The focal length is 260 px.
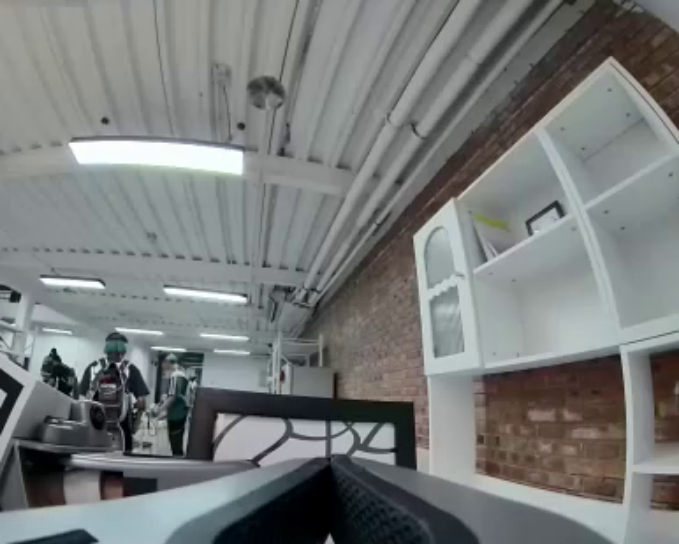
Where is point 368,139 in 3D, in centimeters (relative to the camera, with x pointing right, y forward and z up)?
(20.5, 185.5, 94.4)

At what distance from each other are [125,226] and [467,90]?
3.366m

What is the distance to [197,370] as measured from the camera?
12.849ft

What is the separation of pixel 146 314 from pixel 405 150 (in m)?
4.698

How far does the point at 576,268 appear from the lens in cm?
70.4

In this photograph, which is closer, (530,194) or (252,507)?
(252,507)

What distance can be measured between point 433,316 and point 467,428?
0.498 m

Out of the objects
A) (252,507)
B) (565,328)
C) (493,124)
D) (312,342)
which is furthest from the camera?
(312,342)

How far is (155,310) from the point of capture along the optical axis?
393.8 cm

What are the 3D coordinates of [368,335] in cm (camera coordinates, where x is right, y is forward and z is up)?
(25.9, 228.8, -55.4)

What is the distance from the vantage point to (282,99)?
3.910 feet

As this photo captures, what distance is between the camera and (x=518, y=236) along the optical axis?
3.080 feet

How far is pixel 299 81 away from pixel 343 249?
55.15 inches

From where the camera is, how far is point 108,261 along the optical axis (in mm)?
3023

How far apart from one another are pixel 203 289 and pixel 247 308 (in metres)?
0.940

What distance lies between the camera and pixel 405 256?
194.4cm

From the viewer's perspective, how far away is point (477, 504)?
0.051 meters

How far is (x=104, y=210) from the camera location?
2.302 meters

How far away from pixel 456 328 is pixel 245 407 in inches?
34.07

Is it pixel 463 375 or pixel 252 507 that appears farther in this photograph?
pixel 463 375

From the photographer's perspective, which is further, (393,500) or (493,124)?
(493,124)

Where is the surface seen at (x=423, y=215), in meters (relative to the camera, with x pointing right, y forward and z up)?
(0.568, 1.806, 0.395)

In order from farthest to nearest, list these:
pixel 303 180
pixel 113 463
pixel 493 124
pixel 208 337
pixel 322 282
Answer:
pixel 208 337 > pixel 322 282 > pixel 303 180 > pixel 493 124 > pixel 113 463
